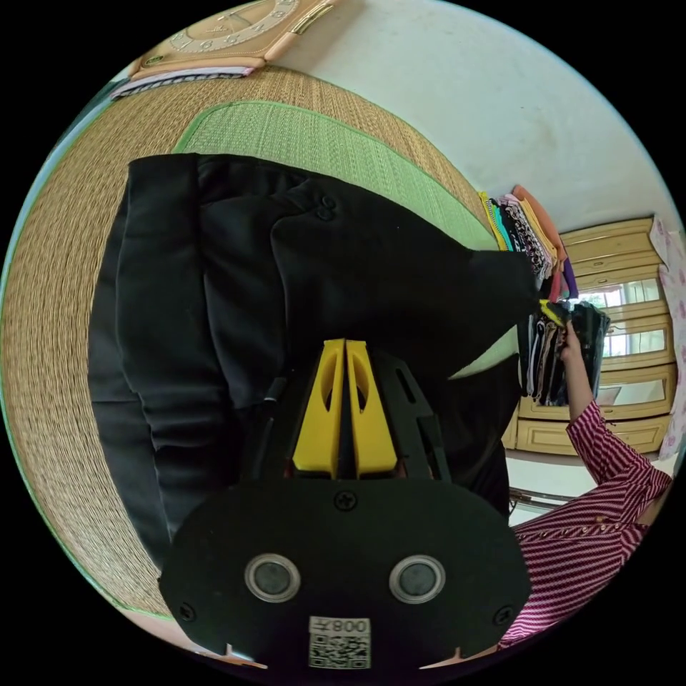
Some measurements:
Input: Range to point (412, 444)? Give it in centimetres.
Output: 6.7
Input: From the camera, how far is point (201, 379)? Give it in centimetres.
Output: 9.3
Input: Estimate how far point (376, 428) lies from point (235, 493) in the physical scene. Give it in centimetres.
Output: 5.4
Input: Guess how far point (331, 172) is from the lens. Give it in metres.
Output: 0.185
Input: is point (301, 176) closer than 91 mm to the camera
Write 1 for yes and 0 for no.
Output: 0
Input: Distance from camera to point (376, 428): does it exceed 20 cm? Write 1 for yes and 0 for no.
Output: 0
